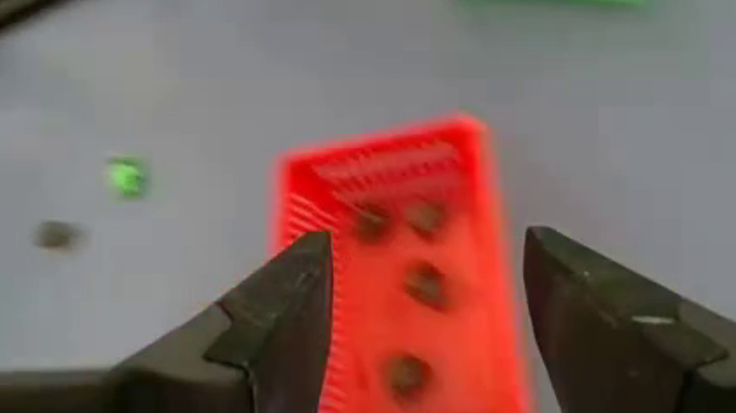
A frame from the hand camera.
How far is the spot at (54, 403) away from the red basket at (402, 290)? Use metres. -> 0.290 m.
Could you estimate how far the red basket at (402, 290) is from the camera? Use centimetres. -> 32.1 cm.
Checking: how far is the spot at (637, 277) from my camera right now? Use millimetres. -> 82 mm.
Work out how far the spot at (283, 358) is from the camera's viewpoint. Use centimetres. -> 7.1 cm.
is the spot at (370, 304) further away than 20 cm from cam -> Yes.
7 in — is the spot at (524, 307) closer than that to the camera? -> No.
